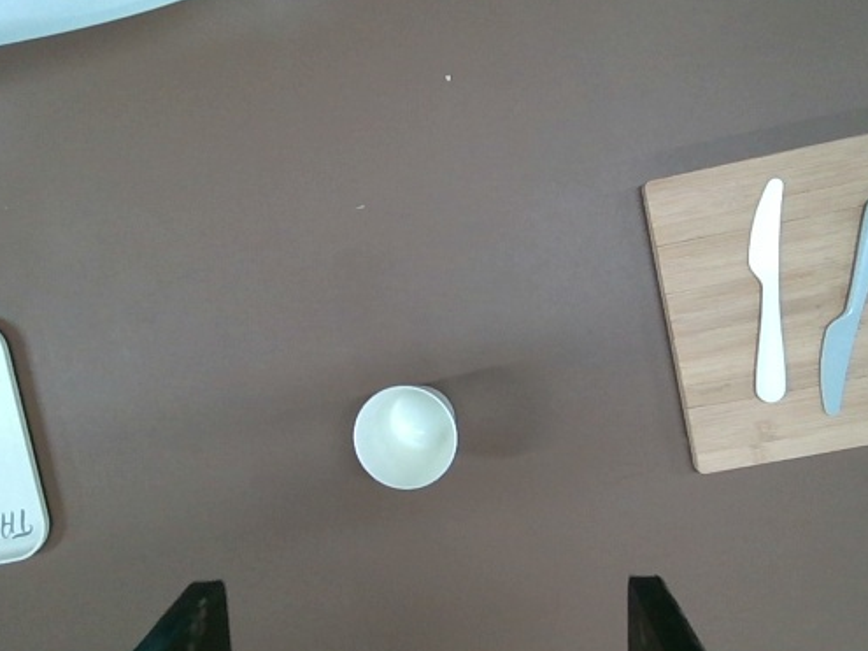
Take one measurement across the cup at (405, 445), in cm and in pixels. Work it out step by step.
Physical size ≈ 8.3 cm
Edges: (405, 386), (405, 488)
Size in pixels = 488 − 386 = 102 px
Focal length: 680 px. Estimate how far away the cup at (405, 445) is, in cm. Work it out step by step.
Distance = focal length × physical size ÷ size in pixels = 680 × 8.3 ÷ 102 = 55.3 cm
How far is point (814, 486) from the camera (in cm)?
55.1
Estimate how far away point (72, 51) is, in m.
0.582
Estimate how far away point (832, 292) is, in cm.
52.5
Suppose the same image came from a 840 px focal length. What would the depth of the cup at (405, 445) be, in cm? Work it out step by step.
Distance = focal length × physical size ÷ size in pixels = 840 × 8.3 ÷ 102 = 68.4 cm
